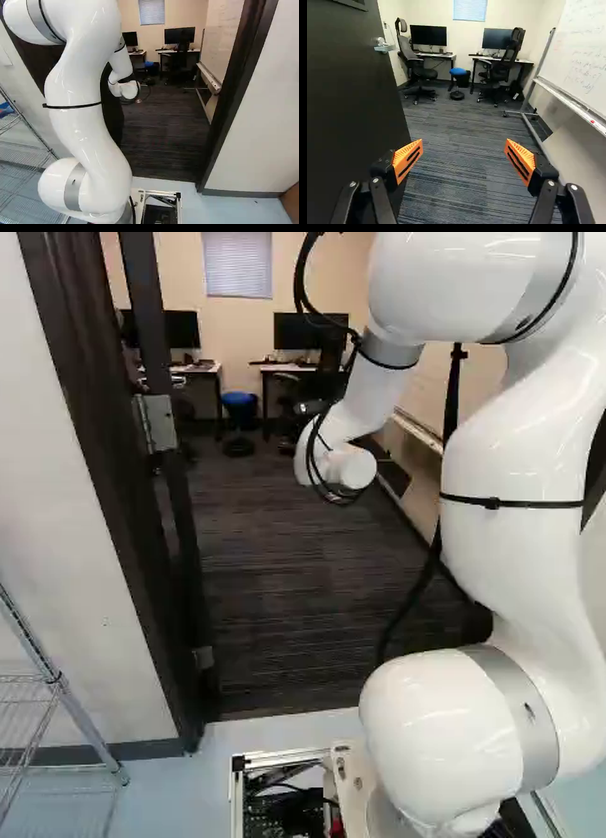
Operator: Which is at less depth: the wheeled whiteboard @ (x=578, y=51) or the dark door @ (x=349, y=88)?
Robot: dark door
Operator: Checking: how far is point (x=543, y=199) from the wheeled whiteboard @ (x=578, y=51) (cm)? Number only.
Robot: 138
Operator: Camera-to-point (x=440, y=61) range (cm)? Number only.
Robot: 295
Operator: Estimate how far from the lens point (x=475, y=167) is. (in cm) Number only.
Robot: 113
